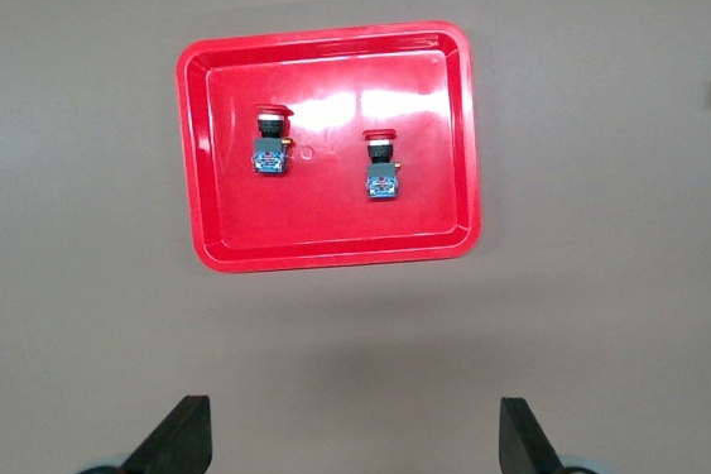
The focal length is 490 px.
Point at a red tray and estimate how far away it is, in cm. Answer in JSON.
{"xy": [349, 81], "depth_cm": 57.2}
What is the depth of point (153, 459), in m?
0.115
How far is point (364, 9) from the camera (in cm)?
56.6
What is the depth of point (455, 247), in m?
0.556
